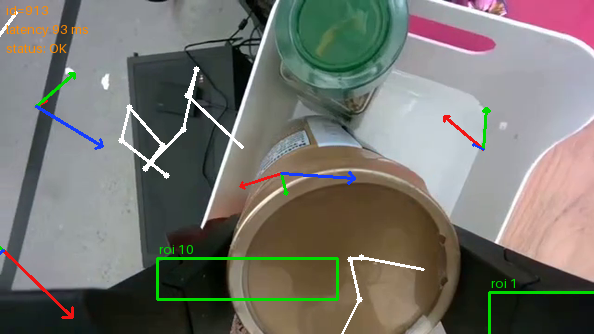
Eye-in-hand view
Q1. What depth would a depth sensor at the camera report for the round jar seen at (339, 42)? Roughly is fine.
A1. about 0.10 metres

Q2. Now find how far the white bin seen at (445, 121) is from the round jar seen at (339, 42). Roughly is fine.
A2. about 0.13 metres

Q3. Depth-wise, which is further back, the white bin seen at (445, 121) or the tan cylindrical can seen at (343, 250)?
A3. the white bin

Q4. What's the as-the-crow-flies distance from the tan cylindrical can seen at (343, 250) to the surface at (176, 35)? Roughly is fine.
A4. about 1.22 metres

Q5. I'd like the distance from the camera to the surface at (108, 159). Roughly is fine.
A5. about 1.16 metres

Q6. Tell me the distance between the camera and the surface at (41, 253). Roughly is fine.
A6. about 1.25 metres

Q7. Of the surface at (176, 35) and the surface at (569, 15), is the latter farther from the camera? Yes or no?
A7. no

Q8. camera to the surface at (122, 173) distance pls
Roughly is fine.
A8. about 1.16 metres

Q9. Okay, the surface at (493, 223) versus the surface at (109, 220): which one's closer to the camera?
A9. the surface at (493, 223)

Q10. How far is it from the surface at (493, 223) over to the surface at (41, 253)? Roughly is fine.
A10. about 1.65 metres

